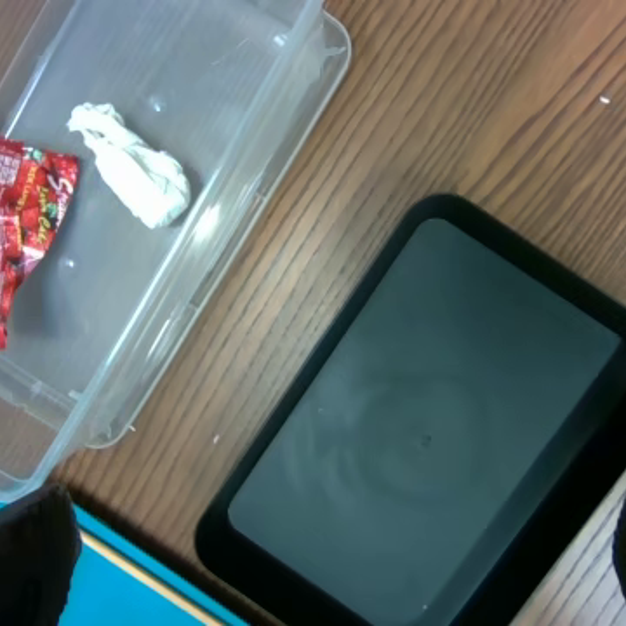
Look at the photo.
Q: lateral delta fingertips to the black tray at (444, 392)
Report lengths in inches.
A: right by 2.5 in
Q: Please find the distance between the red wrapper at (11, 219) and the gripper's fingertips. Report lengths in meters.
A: approximately 0.340 m
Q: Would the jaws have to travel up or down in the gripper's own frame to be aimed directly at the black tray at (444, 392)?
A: down
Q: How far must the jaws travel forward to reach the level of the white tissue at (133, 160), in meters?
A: approximately 0.265 m
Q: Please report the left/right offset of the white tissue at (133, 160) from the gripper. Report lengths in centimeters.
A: left by 12.5 cm
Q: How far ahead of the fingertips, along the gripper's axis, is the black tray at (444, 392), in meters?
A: approximately 0.238 m
